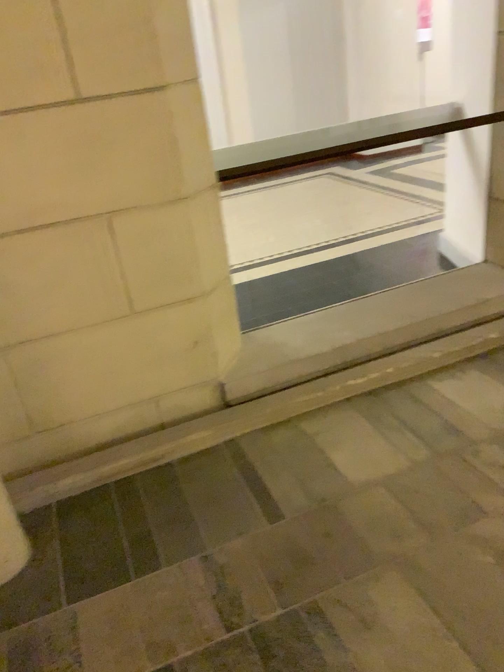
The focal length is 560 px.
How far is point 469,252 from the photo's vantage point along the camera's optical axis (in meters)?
3.39

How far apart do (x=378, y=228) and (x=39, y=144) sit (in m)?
3.13

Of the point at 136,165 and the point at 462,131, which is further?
the point at 462,131

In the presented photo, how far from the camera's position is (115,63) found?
1.84 m

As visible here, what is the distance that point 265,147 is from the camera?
286 cm

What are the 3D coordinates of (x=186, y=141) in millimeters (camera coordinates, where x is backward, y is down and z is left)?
(-2029, -679, 234)

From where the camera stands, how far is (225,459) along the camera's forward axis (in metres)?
2.16

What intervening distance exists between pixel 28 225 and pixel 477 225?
2.57 meters

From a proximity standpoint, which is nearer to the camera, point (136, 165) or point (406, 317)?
point (136, 165)

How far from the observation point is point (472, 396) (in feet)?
7.57

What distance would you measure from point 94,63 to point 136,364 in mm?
1120

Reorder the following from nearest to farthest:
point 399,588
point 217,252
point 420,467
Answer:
point 399,588
point 420,467
point 217,252

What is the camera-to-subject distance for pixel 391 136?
114 inches

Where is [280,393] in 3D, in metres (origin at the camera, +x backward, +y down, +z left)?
(-2.42, 0.28, -0.13)

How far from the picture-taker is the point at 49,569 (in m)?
1.76

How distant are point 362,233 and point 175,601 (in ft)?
11.0

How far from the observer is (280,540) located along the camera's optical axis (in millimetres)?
1754

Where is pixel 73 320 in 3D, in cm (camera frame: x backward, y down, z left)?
(-213, -3, 68)

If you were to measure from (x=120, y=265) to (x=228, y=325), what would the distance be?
1.83 feet

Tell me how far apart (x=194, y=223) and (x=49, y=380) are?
0.83 metres

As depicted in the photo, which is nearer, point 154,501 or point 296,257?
point 154,501

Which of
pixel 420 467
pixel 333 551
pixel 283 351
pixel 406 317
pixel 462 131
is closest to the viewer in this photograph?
pixel 333 551

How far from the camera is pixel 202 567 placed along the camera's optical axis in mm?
1704
